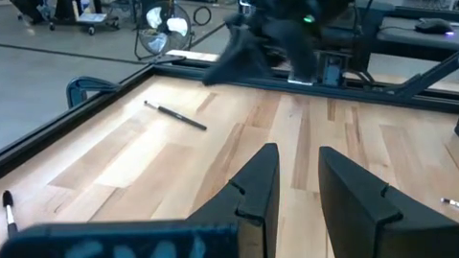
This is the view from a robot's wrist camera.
### Which way and how far, on each of its three axes, should the hand travel to reach the dark-handled brush located at (x=8, y=199)? Roughly is fine.
left by 28 centimeters, down by 14 centimeters, forward by 16 centimeters

